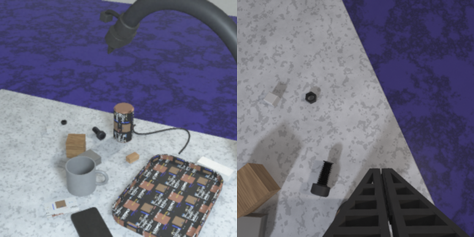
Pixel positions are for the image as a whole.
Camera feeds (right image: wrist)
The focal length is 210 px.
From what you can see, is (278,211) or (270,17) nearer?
(278,211)

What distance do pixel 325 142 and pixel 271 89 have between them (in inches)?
5.80

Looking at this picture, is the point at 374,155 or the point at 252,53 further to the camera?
the point at 252,53

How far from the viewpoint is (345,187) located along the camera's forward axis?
372 millimetres

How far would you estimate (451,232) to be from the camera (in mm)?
64

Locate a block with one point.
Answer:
(247, 189)

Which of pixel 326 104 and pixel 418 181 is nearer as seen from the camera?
pixel 418 181

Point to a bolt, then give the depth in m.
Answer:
(322, 183), 0.350 m

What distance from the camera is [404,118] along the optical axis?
1.201m

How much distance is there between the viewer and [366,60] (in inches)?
17.10

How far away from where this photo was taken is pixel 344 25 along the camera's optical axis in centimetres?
45.3

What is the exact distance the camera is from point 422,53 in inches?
51.36

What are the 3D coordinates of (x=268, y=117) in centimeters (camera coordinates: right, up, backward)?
(-16.3, 0.1, -40.0)

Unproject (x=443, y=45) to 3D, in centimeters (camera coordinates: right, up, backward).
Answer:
(54.7, 45.5, -132.2)

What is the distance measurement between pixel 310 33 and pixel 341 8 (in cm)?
8.9

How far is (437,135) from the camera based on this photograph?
1181mm

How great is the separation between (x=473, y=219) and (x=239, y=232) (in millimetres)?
1131

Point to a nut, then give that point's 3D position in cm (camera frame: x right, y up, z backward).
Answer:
(309, 94), at (-8.8, 4.5, -40.7)

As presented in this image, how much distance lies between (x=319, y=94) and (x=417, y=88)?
3.106 ft

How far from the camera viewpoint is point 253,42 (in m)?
0.439
